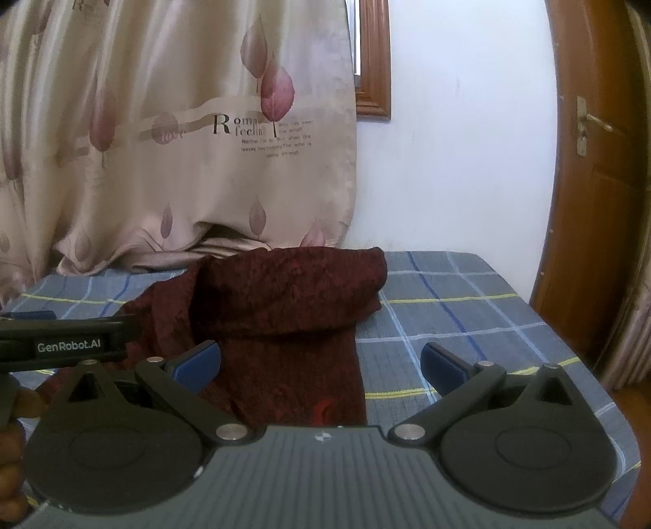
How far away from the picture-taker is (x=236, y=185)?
0.614 m

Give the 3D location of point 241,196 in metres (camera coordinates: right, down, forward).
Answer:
(-0.172, -0.168, 0.635)

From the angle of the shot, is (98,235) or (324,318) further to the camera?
(98,235)

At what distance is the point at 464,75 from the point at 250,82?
0.497 m

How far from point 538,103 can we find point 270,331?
2.769ft

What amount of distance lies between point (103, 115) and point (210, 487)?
0.744 metres

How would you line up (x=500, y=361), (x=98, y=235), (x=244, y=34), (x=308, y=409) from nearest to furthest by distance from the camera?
(x=308, y=409), (x=500, y=361), (x=244, y=34), (x=98, y=235)

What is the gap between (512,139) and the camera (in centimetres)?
60.4

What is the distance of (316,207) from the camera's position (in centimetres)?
70.0

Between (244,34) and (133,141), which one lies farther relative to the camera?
(133,141)

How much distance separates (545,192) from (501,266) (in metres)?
0.253

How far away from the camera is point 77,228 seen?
57.0 cm

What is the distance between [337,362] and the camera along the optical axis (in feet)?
1.208

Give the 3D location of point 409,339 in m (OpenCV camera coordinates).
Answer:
(0.134, 0.099, 0.435)

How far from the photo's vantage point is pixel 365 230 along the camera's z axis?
0.722m

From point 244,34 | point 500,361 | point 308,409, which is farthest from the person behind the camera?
point 244,34

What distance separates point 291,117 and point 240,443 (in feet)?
2.245

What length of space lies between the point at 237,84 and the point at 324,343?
52.4cm

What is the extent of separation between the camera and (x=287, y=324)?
40.0 cm

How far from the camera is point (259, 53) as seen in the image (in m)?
0.512

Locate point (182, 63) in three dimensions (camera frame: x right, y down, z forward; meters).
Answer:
(-0.333, -0.506, 0.546)

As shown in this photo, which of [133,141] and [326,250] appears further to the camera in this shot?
[133,141]

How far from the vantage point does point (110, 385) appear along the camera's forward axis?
0.064 m
